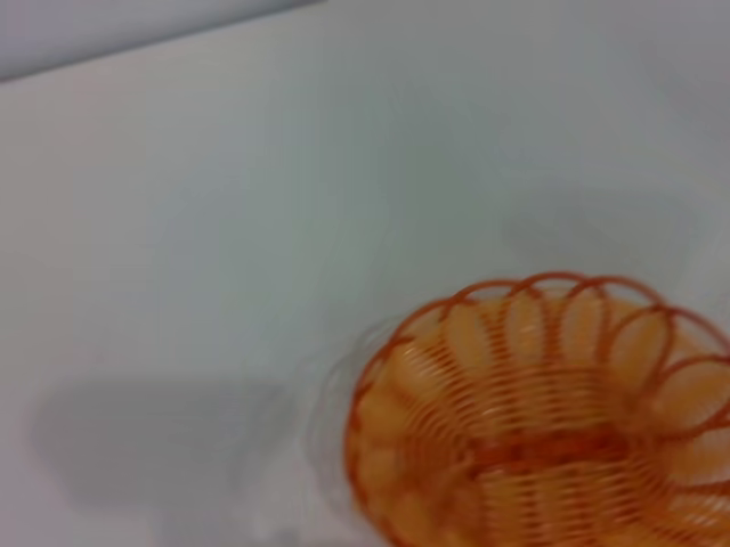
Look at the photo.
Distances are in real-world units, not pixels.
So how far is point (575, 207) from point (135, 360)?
About 23.1 centimetres, straight-line.
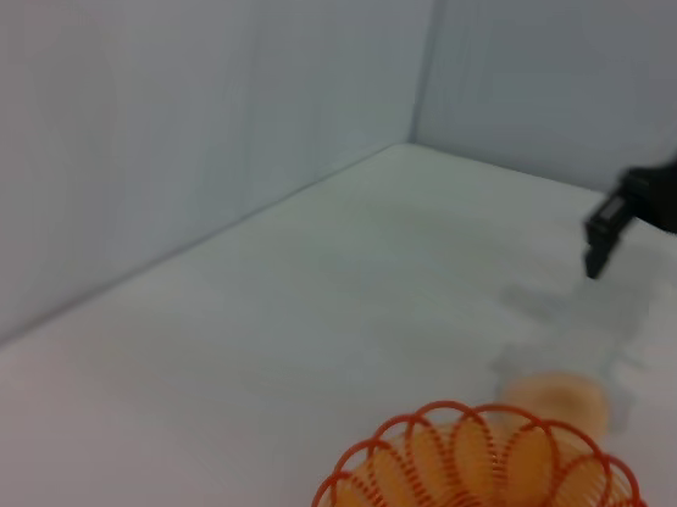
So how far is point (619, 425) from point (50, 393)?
About 34.5 centimetres, straight-line.
